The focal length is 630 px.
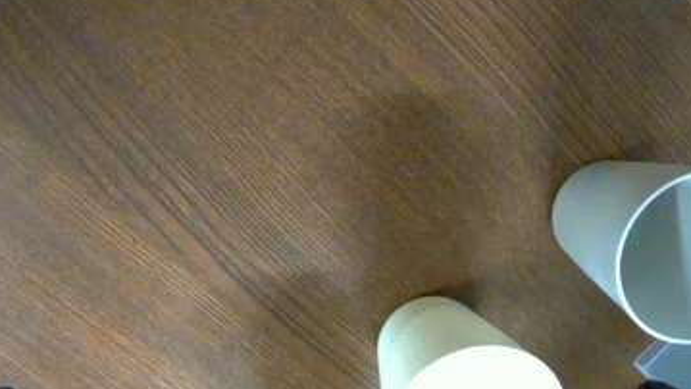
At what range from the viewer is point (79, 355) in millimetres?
323

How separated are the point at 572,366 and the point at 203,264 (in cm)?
21.8

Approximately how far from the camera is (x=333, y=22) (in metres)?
0.304

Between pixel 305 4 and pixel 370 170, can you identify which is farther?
pixel 370 170

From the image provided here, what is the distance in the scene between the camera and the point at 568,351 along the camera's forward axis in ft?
1.182

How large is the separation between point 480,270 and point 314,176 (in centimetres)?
10.5

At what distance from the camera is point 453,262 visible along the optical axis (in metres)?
0.339

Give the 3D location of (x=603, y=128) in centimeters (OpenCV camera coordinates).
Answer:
(13.7, -3.5, 33.3)

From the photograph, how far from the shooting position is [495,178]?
13.06 inches

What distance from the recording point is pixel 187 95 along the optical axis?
0.991 feet

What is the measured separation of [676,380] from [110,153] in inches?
13.05

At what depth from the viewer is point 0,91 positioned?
29.0 centimetres

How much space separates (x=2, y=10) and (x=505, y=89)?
24.4 cm

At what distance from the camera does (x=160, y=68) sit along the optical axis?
29.8 cm

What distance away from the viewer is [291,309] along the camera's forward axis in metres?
0.332

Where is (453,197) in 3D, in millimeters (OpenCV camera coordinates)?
(56, 2, 331)

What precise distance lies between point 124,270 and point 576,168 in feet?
0.798

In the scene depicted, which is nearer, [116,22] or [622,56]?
[116,22]

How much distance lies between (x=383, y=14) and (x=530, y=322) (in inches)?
7.36

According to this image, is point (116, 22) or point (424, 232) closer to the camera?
point (116, 22)

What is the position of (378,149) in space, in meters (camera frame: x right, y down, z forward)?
(0.016, -0.023, 0.320)
